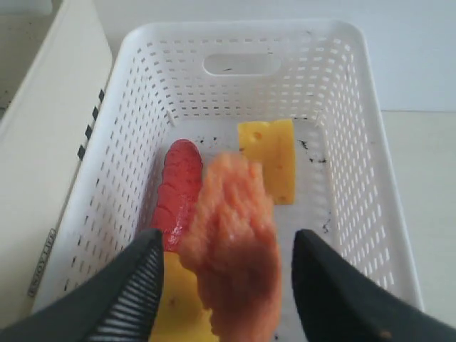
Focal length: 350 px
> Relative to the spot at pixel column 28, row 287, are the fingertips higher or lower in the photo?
higher
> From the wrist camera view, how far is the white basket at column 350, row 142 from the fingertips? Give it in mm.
116 mm
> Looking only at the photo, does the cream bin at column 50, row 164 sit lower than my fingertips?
no
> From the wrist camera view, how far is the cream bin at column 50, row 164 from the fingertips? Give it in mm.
82 mm
